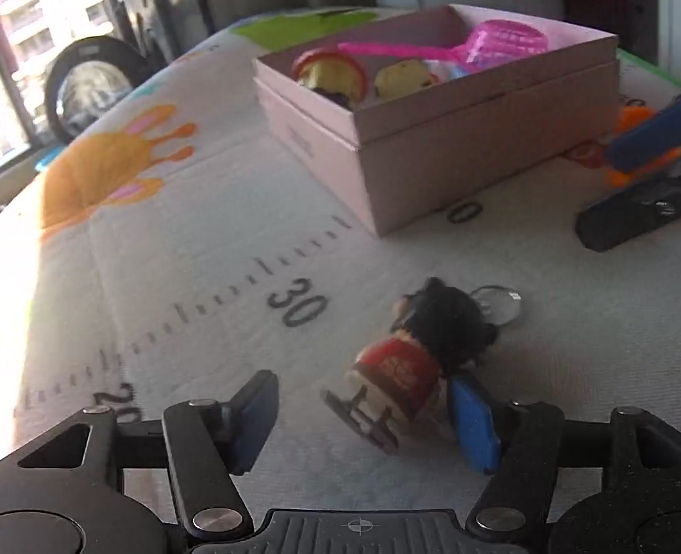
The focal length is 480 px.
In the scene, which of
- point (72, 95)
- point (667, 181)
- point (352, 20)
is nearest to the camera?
point (667, 181)

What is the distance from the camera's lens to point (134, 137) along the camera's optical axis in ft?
1.47

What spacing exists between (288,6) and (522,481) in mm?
905

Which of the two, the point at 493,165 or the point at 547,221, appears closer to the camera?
the point at 547,221

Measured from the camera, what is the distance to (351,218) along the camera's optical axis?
267 mm

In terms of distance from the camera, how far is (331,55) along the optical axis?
0.30 m

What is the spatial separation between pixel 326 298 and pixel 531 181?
136mm

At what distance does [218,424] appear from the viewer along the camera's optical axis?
0.325 ft

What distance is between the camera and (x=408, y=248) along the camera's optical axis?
0.775 ft

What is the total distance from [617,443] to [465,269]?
0.14 meters

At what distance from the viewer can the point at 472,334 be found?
0.16 metres

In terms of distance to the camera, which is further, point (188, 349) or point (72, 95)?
point (72, 95)

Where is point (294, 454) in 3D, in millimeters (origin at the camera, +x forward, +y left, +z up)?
(163, 17, -63)

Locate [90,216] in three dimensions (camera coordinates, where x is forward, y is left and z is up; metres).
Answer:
(0.364, 0.211, 0.050)

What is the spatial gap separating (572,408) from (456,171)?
14.0 centimetres

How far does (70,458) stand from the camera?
0.268 feet

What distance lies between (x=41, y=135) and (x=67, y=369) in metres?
2.41

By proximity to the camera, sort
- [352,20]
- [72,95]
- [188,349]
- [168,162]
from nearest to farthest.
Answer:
[188,349] < [168,162] < [352,20] < [72,95]

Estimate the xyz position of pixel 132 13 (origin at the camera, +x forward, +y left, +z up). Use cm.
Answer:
(131.2, 70.1, 86.4)

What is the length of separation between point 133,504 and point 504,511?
0.06m

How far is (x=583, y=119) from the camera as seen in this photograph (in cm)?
26.0

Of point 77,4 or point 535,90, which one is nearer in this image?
point 535,90

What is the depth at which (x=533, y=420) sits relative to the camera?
0.290 ft
